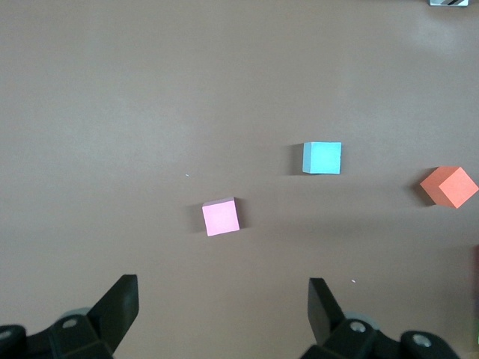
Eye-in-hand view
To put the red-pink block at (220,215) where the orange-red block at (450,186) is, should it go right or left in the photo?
Right

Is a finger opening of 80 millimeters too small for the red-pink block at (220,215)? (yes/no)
No

